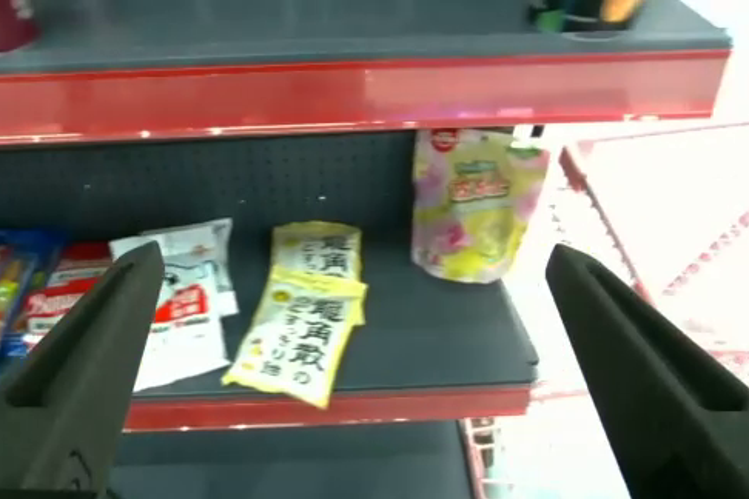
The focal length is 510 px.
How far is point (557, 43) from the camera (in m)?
0.31
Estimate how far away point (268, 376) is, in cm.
60.8
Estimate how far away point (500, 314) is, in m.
0.69
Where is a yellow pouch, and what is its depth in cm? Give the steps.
Location: (309, 308)
Opposite edges: (253, 320), (342, 350)
Apparent size = √((342 - 253)² + (350 - 320)²) = 94 px
Real size ≈ 12.3 cm
Distance from the camera = focal length · real size / apparent size = 510 · 12.3 / 94 = 66.7 cm
